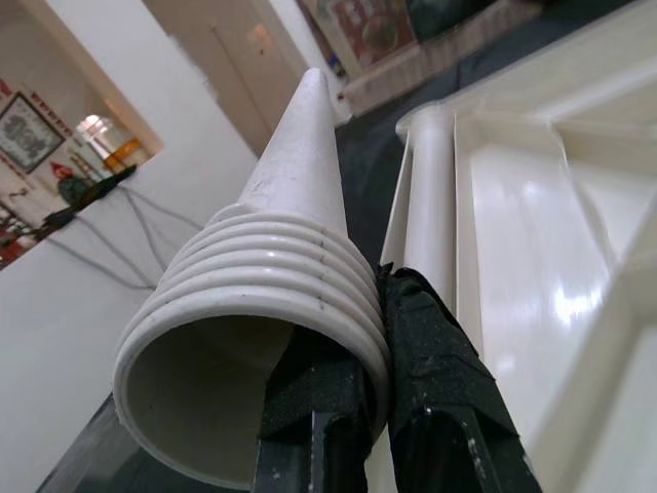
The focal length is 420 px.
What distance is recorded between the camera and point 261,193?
0.110 m

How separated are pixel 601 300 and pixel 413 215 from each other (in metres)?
0.144

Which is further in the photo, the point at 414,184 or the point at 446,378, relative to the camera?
the point at 414,184

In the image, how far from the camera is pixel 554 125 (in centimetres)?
28.3

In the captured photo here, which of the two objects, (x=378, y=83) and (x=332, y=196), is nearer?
(x=332, y=196)

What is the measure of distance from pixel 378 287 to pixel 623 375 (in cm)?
13.2

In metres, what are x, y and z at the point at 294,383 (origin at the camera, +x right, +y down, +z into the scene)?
(-0.006, 0.021, 0.061)

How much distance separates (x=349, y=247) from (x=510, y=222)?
20.9 cm

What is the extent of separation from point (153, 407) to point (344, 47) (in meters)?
1.050

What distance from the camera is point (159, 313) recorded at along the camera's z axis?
63mm

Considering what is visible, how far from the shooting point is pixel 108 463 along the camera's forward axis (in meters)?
0.355

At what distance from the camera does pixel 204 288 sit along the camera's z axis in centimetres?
6.4

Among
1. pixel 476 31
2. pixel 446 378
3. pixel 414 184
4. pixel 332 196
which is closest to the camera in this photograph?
pixel 446 378

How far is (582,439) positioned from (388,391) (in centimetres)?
12.0

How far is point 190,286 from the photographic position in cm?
6.4

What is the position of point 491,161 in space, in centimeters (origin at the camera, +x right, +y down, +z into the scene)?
(12.8, -6.5, 33.3)

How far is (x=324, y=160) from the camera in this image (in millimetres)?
143

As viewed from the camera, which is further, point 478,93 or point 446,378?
point 478,93

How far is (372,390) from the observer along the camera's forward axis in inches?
2.61

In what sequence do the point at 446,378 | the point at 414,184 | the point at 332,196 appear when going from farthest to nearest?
1. the point at 414,184
2. the point at 332,196
3. the point at 446,378

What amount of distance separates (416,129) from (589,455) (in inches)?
13.53

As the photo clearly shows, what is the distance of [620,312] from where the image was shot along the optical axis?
0.169m

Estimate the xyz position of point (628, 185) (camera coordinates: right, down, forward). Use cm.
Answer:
(15.9, -3.0, 22.1)
